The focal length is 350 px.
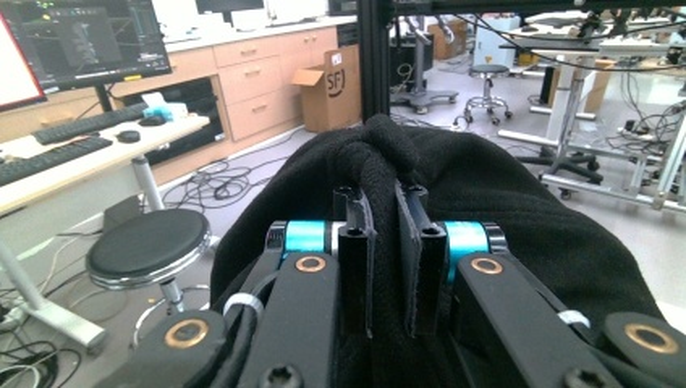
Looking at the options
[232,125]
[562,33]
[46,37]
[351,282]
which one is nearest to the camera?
[351,282]

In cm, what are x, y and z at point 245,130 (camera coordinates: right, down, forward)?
(-75.8, -49.3, 271.1)

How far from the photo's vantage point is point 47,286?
1507 millimetres

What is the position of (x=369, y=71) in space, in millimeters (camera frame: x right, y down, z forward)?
(93, -432, 1241)

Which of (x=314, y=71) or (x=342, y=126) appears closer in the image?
(x=314, y=71)

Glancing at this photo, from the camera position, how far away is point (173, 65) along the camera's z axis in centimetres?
215.5

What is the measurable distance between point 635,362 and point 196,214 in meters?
1.119

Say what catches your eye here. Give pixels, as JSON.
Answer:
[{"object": "hat", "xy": [452, 177]}]

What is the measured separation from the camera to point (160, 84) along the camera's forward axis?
83.69 inches

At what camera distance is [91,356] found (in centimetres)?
118.4

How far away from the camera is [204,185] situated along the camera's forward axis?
227.7 centimetres

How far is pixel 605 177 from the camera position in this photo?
2.022 meters

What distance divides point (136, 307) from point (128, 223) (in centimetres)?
53.0

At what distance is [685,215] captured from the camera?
1643 millimetres

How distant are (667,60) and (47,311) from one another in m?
2.512

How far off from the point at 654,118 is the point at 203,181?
3.335 metres

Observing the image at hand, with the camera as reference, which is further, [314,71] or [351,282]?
[314,71]

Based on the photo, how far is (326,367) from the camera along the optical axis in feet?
0.157
